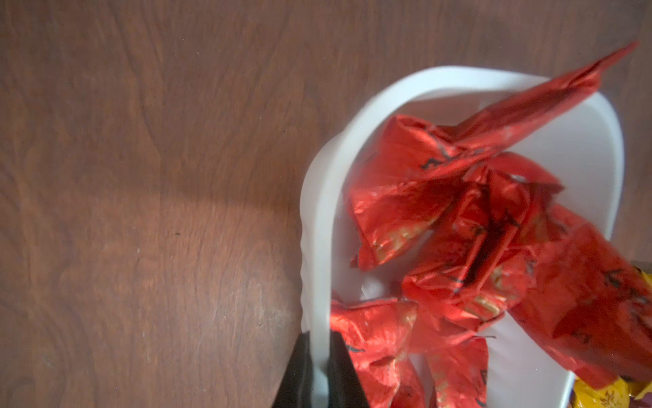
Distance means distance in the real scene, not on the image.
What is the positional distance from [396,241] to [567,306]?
0.10m

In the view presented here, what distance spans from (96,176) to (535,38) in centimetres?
29.4

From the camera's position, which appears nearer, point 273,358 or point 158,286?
point 158,286

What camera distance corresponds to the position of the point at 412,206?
0.12m

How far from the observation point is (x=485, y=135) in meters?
0.08

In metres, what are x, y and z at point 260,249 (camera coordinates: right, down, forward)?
(-0.041, 0.026, 0.150)

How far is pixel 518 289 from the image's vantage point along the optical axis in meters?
0.12

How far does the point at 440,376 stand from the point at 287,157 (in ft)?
0.54

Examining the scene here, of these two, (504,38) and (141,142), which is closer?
(141,142)

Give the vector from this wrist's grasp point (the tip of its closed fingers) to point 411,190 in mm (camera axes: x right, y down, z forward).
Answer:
(45, -58, 21)

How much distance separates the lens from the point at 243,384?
16.6 centimetres

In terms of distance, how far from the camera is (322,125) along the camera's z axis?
0.472ft

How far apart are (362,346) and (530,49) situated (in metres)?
0.22

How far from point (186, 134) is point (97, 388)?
0.16 meters

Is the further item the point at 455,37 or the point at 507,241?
the point at 455,37

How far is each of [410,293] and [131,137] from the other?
176 mm

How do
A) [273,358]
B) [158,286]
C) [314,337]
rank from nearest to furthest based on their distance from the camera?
1. [314,337]
2. [158,286]
3. [273,358]

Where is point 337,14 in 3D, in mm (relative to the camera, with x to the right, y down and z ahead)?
(8, -106, 134)

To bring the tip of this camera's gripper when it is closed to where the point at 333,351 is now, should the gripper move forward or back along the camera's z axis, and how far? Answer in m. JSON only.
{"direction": "back", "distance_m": 0.020}

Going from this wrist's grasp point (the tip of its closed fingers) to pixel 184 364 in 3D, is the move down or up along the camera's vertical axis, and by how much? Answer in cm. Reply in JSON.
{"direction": "down", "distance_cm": 5.0}

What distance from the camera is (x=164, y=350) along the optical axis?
0.15 m

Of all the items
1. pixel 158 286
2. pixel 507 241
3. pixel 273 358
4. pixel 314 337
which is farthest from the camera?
pixel 273 358

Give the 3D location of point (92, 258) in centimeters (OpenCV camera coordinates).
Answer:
(-13.3, 2.8, 13.2)

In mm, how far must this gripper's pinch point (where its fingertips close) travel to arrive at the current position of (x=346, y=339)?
29

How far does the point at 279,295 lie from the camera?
159 mm

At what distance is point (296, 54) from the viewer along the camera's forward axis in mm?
134

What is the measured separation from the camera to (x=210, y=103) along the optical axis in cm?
12.9
